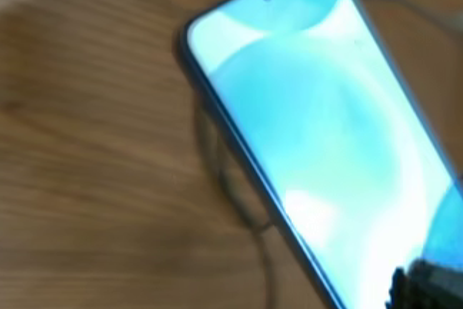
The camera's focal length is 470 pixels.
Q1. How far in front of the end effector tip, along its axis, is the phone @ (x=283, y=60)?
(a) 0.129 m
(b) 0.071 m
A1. b

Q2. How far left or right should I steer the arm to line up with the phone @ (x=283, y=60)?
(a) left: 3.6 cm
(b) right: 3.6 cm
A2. b

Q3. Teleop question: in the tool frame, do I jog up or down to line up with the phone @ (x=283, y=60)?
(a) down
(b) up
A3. b

